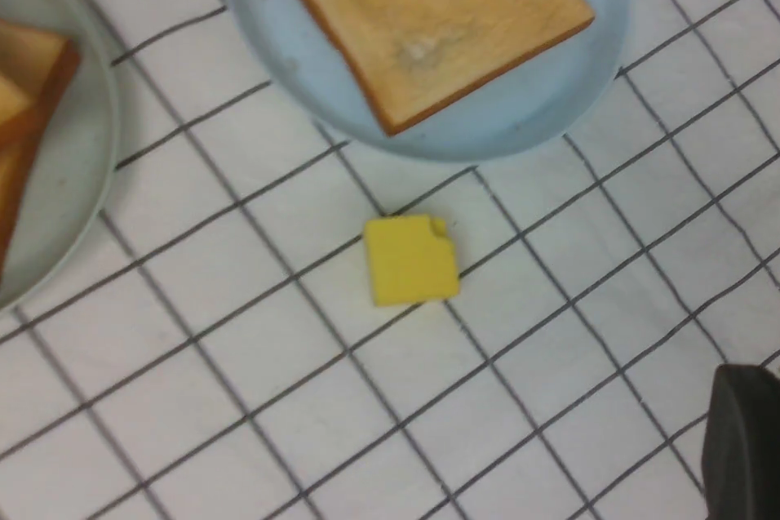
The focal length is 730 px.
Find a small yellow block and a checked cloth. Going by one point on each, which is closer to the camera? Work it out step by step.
Small yellow block: pixel (410, 260), depth ~ 29.5 cm
Checked cloth: pixel (538, 340), depth ~ 33.5 cm
Compare the depths: 29.5 < 33.5
Closer to the camera: small yellow block
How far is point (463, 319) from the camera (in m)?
0.329
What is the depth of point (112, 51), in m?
0.314
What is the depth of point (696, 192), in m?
0.367
